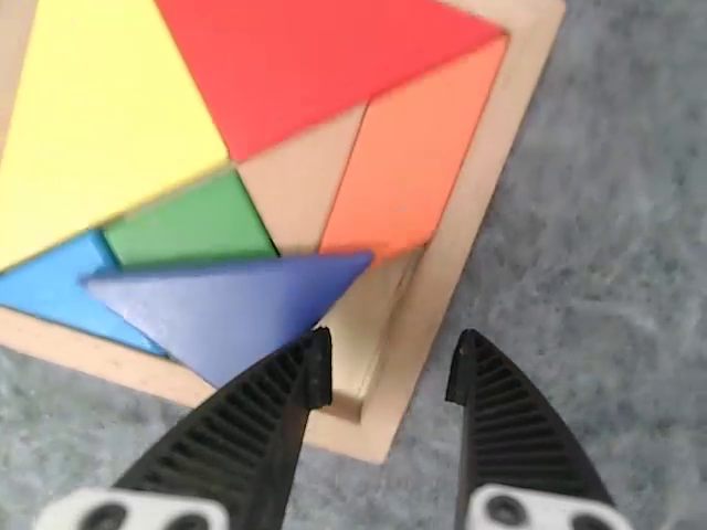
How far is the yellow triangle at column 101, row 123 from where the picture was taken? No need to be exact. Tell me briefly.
It's about 12 cm away.

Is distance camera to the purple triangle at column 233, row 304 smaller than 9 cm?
Nope.

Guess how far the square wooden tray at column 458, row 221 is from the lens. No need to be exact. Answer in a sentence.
The camera is 12 cm from the square wooden tray at column 458, row 221.

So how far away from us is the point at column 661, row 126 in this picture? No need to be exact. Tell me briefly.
About 13 cm from the camera.

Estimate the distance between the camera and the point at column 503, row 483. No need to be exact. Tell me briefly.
That's 8 cm.

